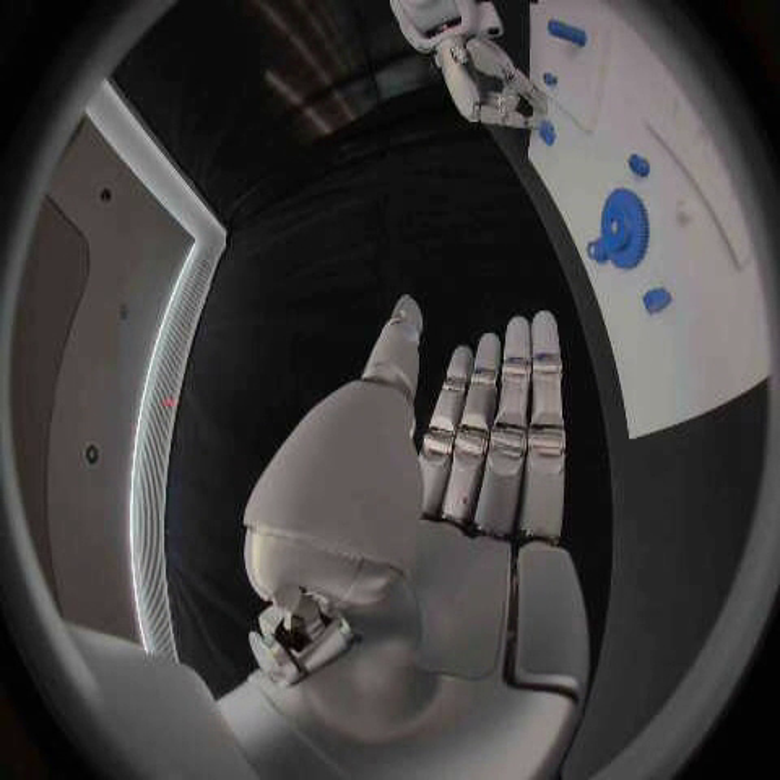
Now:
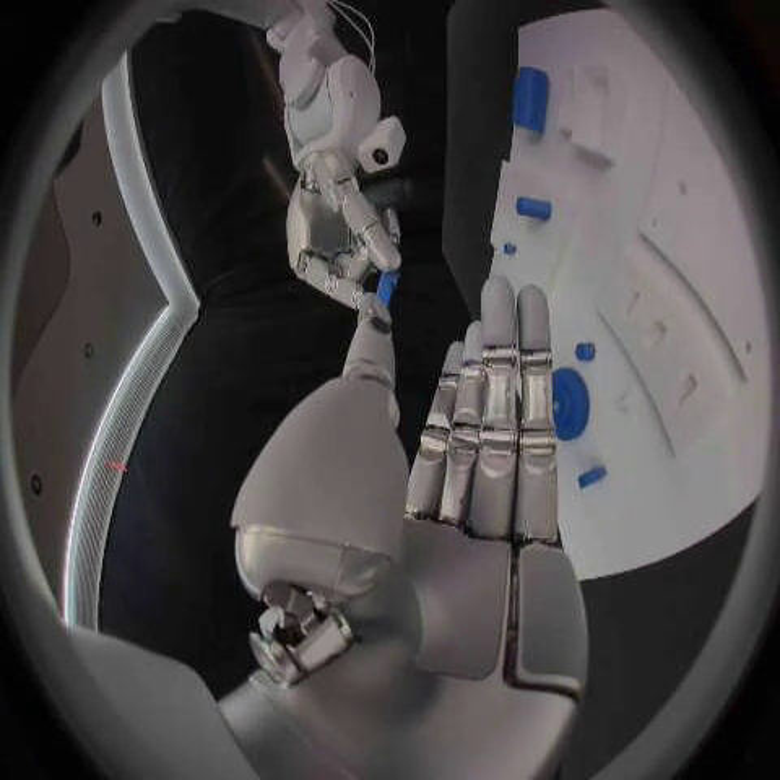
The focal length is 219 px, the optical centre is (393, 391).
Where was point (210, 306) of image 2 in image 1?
[237, 229]
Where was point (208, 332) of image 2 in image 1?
[239, 255]
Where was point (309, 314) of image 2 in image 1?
[339, 208]
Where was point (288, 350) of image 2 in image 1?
[322, 246]
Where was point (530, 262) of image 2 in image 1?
[573, 88]
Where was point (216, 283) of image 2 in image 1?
[239, 207]
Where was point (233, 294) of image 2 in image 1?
[257, 212]
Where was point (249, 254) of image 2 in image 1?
[267, 167]
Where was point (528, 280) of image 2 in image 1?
[572, 108]
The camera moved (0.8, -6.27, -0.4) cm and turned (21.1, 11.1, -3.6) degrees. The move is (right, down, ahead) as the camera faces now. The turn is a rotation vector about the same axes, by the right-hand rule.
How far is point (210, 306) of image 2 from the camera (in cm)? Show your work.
Match in image 1: (237, 229)
Lens distortion: too large to triangulate
Depth ≈ 139.4 cm
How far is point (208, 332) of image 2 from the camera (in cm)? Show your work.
Match in image 1: (239, 255)
Lens distortion: too large to triangulate
Depth ≈ 122.3 cm
